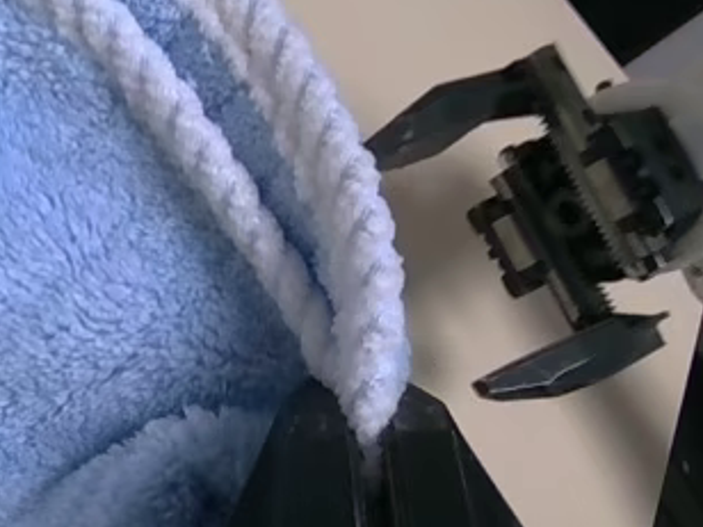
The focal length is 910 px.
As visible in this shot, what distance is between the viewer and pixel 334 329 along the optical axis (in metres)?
0.114

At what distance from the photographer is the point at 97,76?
0.137m

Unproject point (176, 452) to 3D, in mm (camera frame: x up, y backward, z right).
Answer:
(-27, -124, -25)

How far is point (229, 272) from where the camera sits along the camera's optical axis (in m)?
0.133

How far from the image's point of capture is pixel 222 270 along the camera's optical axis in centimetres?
13.3

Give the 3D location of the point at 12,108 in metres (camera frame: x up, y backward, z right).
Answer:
(0.023, -0.133, -0.051)

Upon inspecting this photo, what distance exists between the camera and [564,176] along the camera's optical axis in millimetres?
256

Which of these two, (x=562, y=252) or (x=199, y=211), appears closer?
(x=199, y=211)

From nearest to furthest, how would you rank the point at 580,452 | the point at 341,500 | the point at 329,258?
the point at 341,500 < the point at 329,258 < the point at 580,452

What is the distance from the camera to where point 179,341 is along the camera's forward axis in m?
0.130

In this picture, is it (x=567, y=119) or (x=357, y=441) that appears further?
(x=567, y=119)

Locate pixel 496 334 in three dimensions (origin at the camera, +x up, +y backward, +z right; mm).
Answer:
(-29, -364, 57)

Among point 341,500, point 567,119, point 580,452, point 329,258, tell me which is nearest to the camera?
point 341,500

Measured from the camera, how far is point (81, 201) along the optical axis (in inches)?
5.19

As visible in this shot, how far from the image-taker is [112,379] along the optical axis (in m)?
0.127

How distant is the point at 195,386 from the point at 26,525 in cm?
3.0

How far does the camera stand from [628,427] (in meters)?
0.404

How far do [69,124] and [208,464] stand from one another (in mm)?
55

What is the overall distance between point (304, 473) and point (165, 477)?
3.8cm

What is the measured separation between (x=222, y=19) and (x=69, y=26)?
2.3 centimetres

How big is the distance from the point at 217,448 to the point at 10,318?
0.115 ft

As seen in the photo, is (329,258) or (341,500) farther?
(329,258)

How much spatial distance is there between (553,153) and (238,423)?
15.7 centimetres
